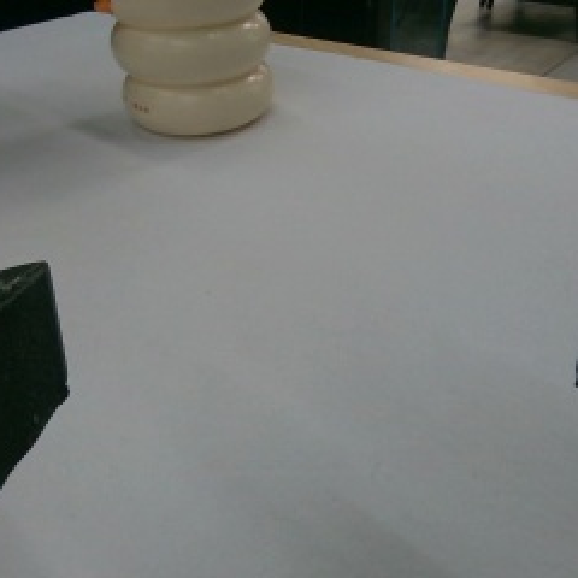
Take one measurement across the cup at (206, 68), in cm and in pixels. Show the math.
Actual size ~ 9.1 cm
Opposite edges: (124, 68), (268, 68)
Size in the image = 268 - 124 = 144 px
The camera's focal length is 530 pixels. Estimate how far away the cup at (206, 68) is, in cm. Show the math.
Depth = focal length * actual size / size in the image = 530 * 9.1 / 144 = 33.5 cm
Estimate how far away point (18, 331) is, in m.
0.076
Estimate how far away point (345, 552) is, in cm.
13.2
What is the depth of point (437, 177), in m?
0.285
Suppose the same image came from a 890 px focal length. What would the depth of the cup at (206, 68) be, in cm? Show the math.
Depth = focal length * actual size / size in the image = 890 * 9.1 / 144 = 56.2 cm
